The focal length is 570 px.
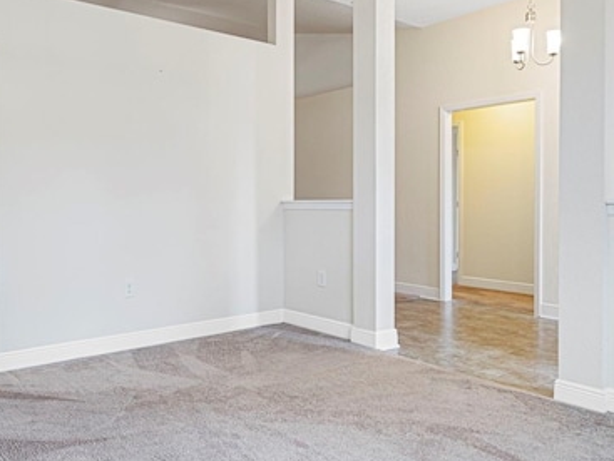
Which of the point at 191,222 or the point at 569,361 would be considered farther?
the point at 191,222

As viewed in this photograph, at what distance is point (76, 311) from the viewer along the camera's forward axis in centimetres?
371

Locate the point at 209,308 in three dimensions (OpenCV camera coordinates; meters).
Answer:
(-0.78, 0.62, 4.51)

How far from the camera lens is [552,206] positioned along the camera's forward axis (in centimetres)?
555

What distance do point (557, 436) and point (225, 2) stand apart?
490 cm

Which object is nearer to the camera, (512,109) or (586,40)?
(586,40)

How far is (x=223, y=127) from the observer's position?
4537 millimetres

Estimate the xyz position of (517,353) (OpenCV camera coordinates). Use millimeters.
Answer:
(1449, 854, 4286)

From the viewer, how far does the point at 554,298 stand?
18.5 feet

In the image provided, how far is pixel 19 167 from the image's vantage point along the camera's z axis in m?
3.39

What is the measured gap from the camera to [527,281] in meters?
6.95

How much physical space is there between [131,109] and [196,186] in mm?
793

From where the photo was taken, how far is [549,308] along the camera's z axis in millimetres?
5595

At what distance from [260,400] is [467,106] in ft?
13.9

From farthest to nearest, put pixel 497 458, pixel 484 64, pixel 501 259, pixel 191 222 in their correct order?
pixel 501 259 > pixel 484 64 > pixel 191 222 > pixel 497 458

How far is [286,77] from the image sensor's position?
16.3 ft

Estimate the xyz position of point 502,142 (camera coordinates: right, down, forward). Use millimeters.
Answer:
(2291, -1060, 7139)

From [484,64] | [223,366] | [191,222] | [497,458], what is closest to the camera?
[497,458]

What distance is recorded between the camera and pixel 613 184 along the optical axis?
3.07 m

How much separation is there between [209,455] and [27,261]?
75.2 inches

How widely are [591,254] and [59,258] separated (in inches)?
122

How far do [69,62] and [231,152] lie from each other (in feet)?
4.84

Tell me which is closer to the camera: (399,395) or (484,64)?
(399,395)
